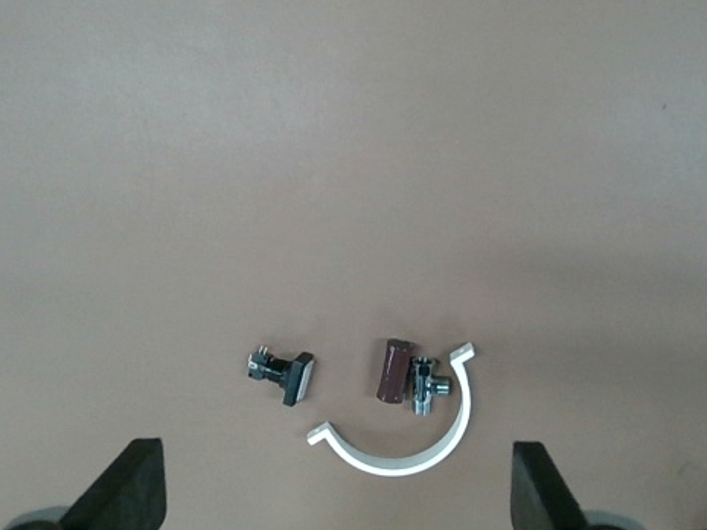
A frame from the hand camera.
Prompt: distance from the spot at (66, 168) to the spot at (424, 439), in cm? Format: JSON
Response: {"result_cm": 47.2}

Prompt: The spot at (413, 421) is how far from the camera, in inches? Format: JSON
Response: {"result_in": 25.0}

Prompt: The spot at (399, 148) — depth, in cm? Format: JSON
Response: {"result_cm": 58.9}

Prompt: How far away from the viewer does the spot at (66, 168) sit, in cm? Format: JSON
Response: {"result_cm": 61.6}

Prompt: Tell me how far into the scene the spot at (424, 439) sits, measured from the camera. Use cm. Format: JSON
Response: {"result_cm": 63.9}

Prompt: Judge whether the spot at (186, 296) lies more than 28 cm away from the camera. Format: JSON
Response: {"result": true}

